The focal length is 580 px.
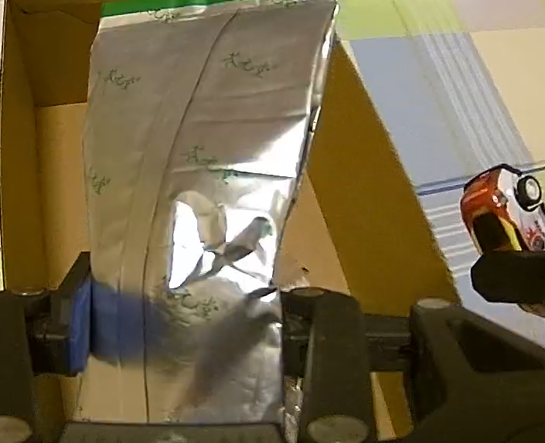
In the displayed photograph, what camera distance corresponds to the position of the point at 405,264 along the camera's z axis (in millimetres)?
329

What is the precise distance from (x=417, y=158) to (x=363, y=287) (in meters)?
0.153

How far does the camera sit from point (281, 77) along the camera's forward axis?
4.56 inches

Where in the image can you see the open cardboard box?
[21, 117]

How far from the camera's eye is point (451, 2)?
60.0 cm

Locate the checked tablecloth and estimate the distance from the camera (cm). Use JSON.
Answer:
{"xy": [535, 39], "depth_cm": 59.5}

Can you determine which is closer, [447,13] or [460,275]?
[460,275]

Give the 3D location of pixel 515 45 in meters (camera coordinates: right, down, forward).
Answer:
(0.279, -0.183, 0.583)

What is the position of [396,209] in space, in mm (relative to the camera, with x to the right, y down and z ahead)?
(72, -6, 328)

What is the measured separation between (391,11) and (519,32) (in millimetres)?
162

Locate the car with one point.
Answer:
(508, 209)

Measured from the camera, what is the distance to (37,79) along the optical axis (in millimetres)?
416

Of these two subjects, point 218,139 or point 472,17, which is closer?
point 218,139

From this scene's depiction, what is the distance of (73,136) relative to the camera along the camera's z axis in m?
0.441

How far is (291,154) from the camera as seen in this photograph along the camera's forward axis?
11.8cm

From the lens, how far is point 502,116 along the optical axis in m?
0.531

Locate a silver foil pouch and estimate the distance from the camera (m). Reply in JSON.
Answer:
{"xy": [210, 132], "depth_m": 0.118}

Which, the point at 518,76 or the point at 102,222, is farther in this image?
the point at 518,76

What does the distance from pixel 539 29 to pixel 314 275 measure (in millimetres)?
430

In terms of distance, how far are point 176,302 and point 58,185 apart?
1.097 ft

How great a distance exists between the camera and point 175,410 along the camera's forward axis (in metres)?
0.118
